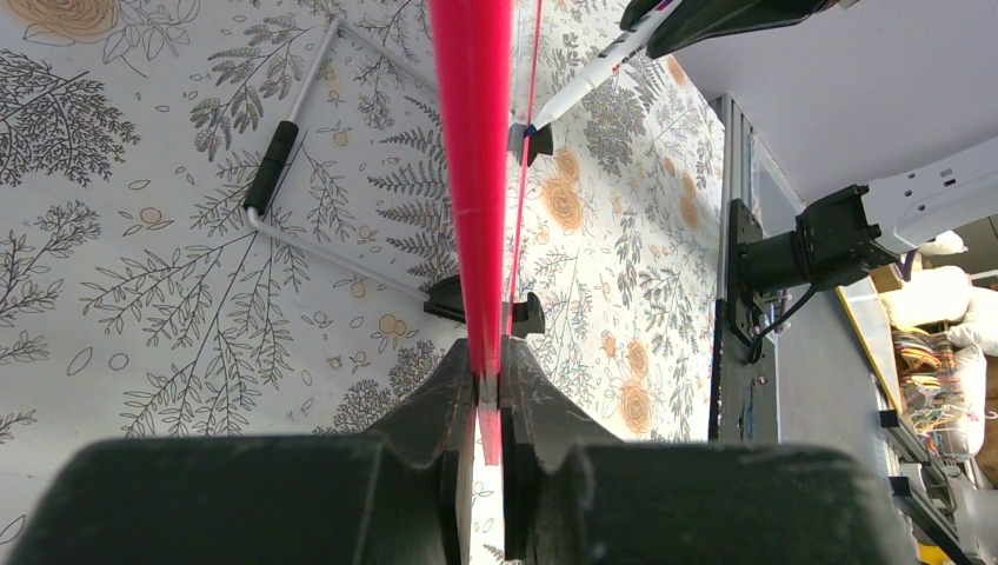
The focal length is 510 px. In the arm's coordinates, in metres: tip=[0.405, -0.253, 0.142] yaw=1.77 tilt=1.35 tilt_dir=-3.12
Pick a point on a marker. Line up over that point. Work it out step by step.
Marker: pixel (629, 44)
Spot straight below the gripper: (326, 410)
Error right in the picture: about 0.042 m
Error up in the picture: about 0.129 m
Picture right, in the arm's axes = (cos(yaw), sin(yaw)) = (cos(1.77), sin(1.77)) = (-0.198, 0.980)
Picture up, in the arm's axes = (-sin(yaw), cos(yaw)) = (-0.980, -0.198)
Move = error right * picture right + error up * picture up = 0.042 * (-0.198, 0.980) + 0.129 * (-0.980, -0.198) = (-0.135, 0.016) m
New position = tip + move = (0.405, -0.253) + (-0.135, 0.016) = (0.270, -0.237) m
Length of the move = sqrt((-0.135)^2 + 0.016^2) = 0.136 m
Lined up to begin with (within 0.02 m)? 0.136 >= 0.02, so no
